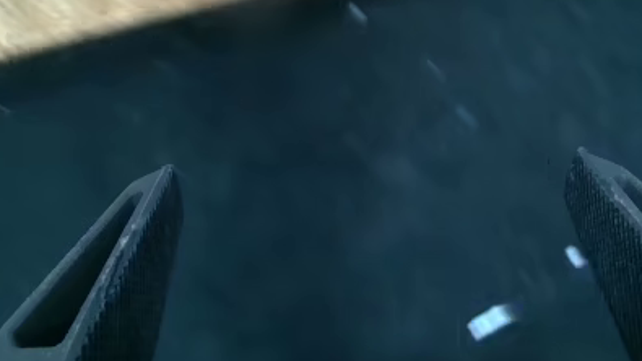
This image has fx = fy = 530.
deeper of pixel [491, 298] and pixel [631, 126] ... Pixel [631, 126].
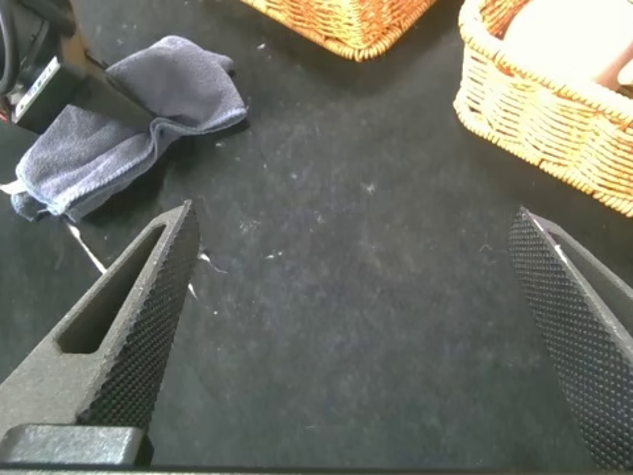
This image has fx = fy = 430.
deeper of pixel [15, 334] and pixel [462, 404] ... Pixel [15, 334].
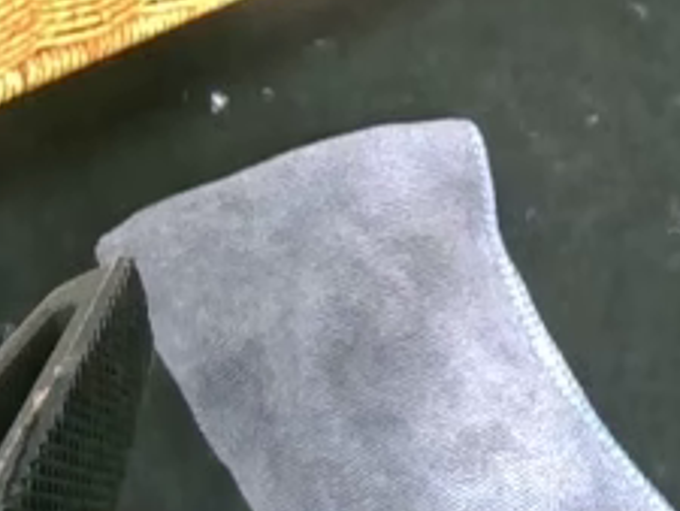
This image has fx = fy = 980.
deeper of pixel [358, 255] and pixel [418, 28] ... Pixel [418, 28].
